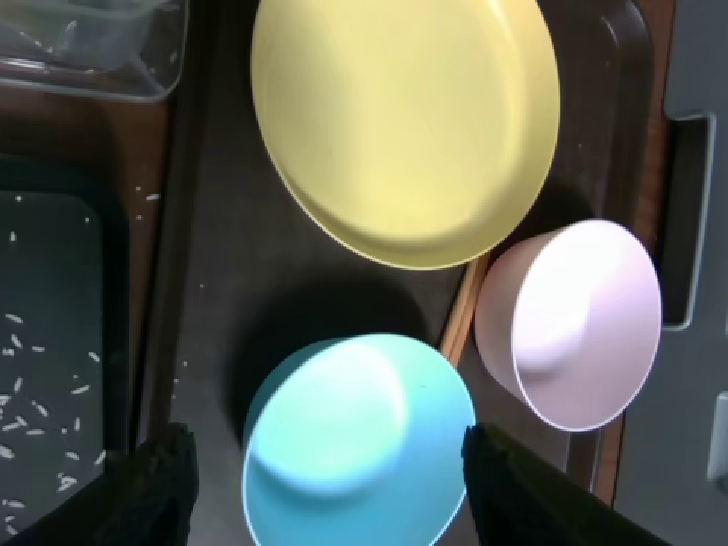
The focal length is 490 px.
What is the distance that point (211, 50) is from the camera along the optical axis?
8.77 inches

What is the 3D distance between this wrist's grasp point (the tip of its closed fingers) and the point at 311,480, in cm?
18.5

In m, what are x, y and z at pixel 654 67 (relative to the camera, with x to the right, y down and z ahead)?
(0.197, -0.140, 0.348)

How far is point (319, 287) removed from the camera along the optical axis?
0.26m

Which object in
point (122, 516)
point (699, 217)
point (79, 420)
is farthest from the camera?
point (699, 217)

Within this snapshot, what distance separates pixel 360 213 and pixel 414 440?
0.429 feet

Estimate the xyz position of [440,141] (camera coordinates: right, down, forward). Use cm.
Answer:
(4.3, -7.4, 28.4)

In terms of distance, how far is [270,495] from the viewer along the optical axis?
245 mm

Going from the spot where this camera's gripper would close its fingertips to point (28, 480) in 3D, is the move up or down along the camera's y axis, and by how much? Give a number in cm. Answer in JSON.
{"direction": "down", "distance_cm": 5.5}

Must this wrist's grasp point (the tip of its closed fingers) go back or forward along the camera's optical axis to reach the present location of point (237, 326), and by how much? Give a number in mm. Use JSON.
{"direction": "forward", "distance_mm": 143}

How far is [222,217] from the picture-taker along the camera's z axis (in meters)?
0.23

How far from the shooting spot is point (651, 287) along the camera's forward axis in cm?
30.7

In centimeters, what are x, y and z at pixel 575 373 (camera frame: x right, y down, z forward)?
(13.4, 6.5, 32.4)

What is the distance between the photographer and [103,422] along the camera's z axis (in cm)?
21.3

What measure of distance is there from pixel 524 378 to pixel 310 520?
160mm

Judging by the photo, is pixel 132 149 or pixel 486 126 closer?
pixel 132 149

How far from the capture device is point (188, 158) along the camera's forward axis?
0.727 ft

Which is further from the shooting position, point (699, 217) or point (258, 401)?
point (699, 217)

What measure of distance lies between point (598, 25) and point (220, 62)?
10.09 inches

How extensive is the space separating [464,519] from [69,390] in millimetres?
244

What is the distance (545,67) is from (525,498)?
284 millimetres

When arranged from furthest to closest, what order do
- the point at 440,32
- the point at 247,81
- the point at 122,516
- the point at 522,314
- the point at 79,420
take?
1. the point at 522,314
2. the point at 440,32
3. the point at 247,81
4. the point at 79,420
5. the point at 122,516

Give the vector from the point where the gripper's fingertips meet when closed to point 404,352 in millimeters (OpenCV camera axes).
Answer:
(28, 6, 153)

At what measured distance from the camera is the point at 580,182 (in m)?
0.34

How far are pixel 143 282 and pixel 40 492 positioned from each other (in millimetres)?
101

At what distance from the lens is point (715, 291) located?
338mm

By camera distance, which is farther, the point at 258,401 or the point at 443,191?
the point at 443,191
